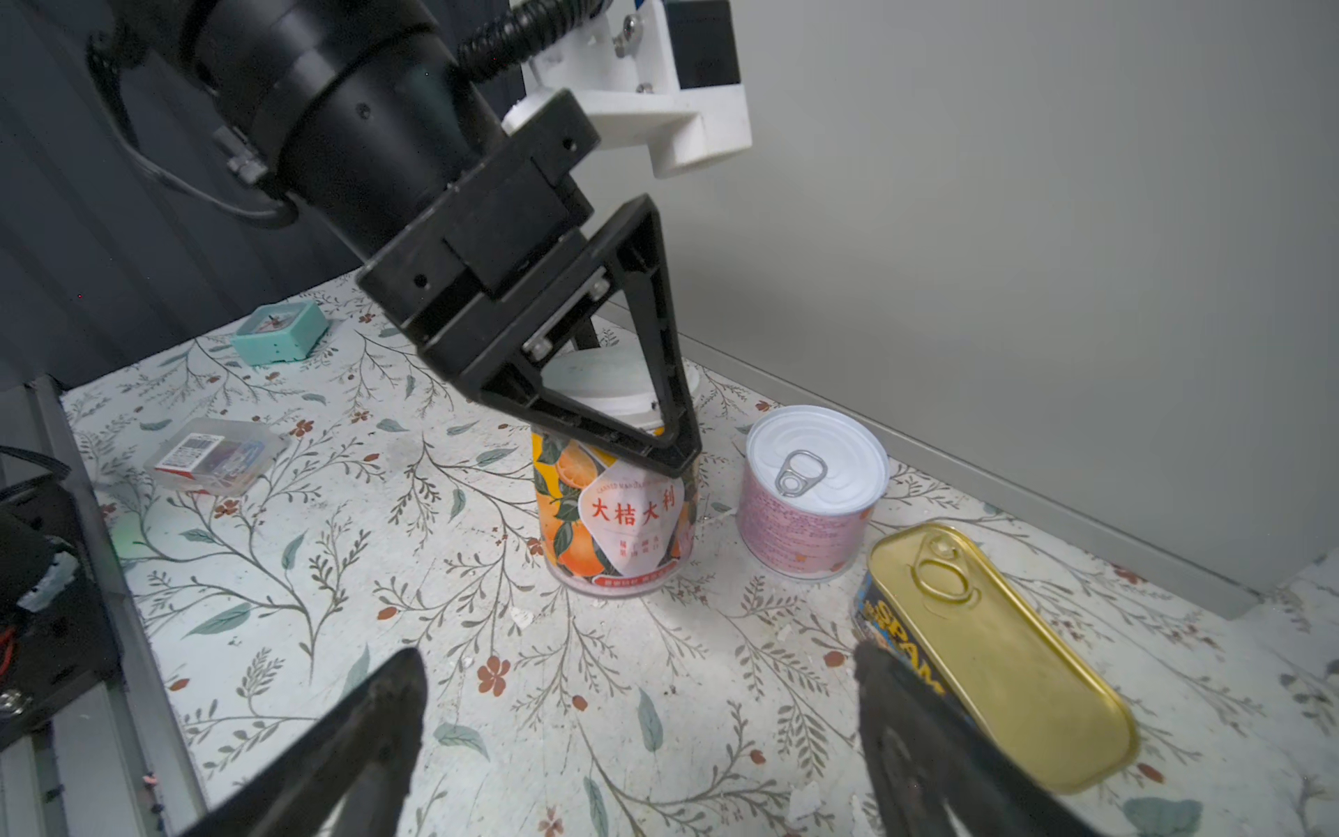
The small teal box lies at roughly 0.45 m from the camera.
Comparing how far the gold rectangular tin and the orange-label can located at (615, 506) are from the camera, the farther is the gold rectangular tin.
The pink can located at (812, 493) has a width of 0.07 m.
